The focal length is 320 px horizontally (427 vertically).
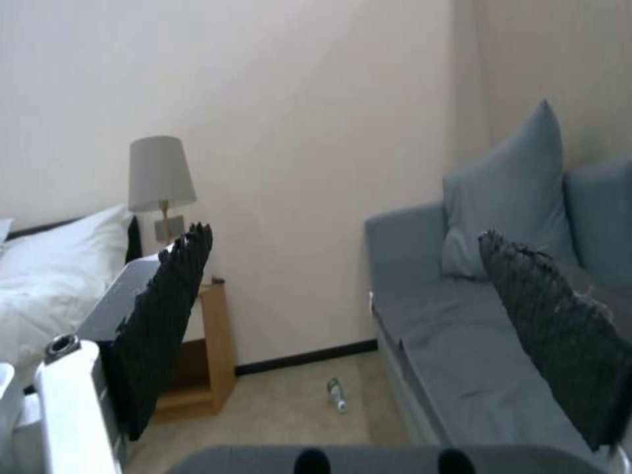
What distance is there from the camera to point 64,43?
6.133 feet

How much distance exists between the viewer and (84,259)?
159.5cm

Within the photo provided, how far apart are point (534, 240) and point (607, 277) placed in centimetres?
20.5

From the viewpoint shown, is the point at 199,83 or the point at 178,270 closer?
the point at 178,270

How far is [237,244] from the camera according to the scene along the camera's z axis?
1891 mm

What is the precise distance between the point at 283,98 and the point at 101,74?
108.4cm

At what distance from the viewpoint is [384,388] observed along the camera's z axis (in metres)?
1.443

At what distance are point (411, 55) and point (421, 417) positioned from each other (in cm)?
158.6

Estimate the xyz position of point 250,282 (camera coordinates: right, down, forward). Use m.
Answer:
(-0.386, 0.196, 1.886)

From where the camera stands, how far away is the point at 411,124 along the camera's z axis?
1.829 meters

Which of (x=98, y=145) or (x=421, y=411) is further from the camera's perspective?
(x=98, y=145)

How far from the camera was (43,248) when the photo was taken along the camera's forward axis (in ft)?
5.458

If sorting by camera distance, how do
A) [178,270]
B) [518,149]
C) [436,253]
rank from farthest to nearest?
1. [436,253]
2. [518,149]
3. [178,270]

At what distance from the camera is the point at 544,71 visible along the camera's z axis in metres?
1.325

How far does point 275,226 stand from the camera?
1.884 meters

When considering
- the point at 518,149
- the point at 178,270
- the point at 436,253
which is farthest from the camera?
the point at 436,253

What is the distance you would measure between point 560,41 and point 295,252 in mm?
1400

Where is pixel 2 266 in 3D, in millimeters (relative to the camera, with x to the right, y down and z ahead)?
(-1622, 111, 1654)

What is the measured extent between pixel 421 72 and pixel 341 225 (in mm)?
797

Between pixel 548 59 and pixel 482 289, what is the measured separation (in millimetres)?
777

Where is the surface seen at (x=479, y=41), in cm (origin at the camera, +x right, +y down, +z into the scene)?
(91.0, -81.8, 176.9)

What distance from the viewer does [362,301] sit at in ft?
6.097
